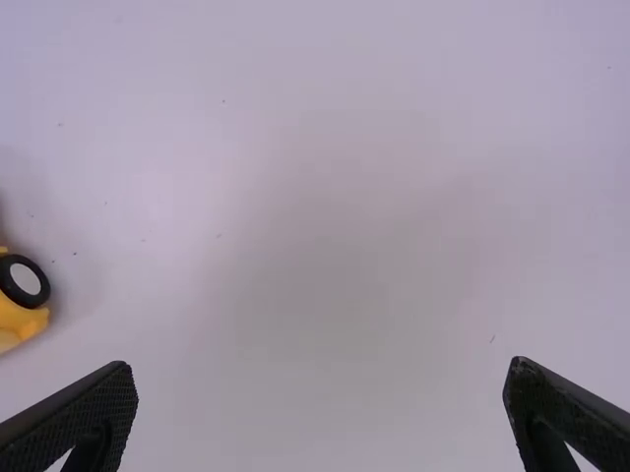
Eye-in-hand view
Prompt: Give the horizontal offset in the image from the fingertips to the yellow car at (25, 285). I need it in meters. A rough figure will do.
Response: It's 0.13 m left.

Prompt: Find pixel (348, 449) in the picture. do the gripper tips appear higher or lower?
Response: In the picture, the gripper tips appear higher than pixel (348, 449).

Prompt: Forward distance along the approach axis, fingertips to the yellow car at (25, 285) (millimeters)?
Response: Still 74 mm.

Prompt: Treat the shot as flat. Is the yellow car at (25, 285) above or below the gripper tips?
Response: In the shot, the yellow car at (25, 285) is above the gripper tips.

